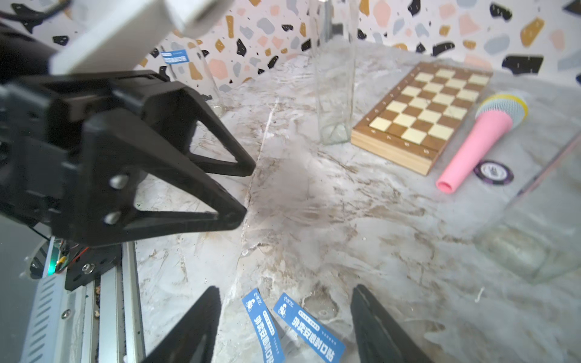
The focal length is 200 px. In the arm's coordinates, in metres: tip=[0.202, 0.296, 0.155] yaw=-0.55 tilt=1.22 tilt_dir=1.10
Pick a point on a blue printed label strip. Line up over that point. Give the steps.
Blue printed label strip: at (329, 348)
Going straight down, the gripper lands at: (315, 341)
Gap right in the image ≈ 0.013 m
Gap up in the image ≈ -0.006 m
Image right, in the arm's axes = (cos(yaw), sin(yaw)) = (cos(-0.55), sin(-0.55)) = (0.853, -0.523)
Image up, in the arm's axes = (-sin(yaw), cos(yaw)) = (0.523, 0.853)
Move = gap right * image right + gap up * image up = 0.013 * (0.853, -0.523) + (-0.006) * (0.523, 0.853) = (0.008, -0.012) m
Target = tip + move = (0.202, 0.296) + (0.008, -0.012) = (0.210, 0.284) m
Distance to move = sqrt(0.008^2 + (-0.012)^2) = 0.014 m
Already lined up (within 0.02 m)? 0.014 < 0.02, so yes
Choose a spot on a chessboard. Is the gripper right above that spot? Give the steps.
Chessboard: at (406, 130)
Going straight down, the gripper lands at: (315, 341)
Gap right in the image ≈ 0.159 m
Gap up in the image ≈ 0.230 m
Image right, in the arm's axes = (cos(yaw), sin(yaw)) = (cos(-0.55), sin(-0.55)) = (0.853, -0.523)
Image up, in the arm's axes = (-sin(yaw), cos(yaw)) = (0.523, 0.853)
Move = gap right * image right + gap up * image up = 0.159 * (0.853, -0.523) + 0.230 * (0.523, 0.853) = (0.256, 0.113) m
Target = tip + move = (0.202, 0.296) + (0.256, 0.113) = (0.458, 0.409) m
Distance to move = sqrt(0.256^2 + 0.113^2) = 0.280 m
Lined up (within 0.02 m)? 0.280 >= 0.02, so no
